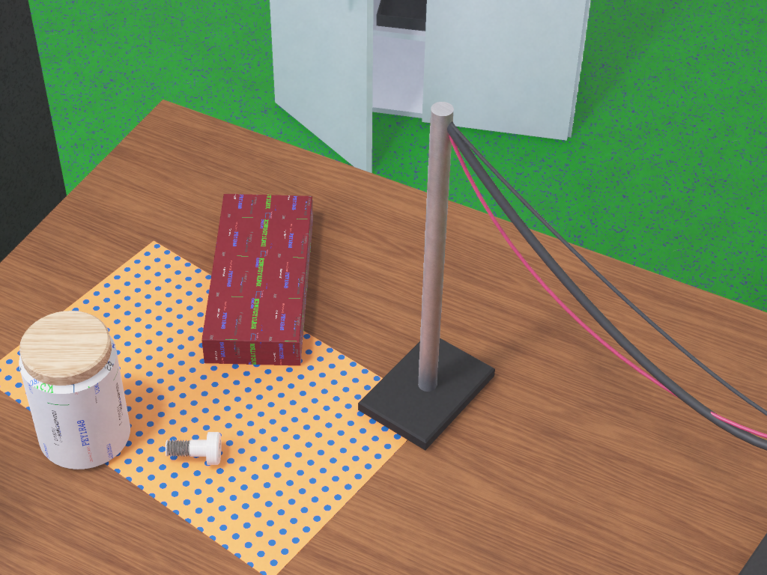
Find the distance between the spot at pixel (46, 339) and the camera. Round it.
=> 1.3 m
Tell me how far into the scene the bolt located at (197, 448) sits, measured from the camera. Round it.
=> 1.3 m
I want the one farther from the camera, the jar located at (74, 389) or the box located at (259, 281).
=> the box
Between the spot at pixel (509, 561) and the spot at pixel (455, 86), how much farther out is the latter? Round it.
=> 1.5 m
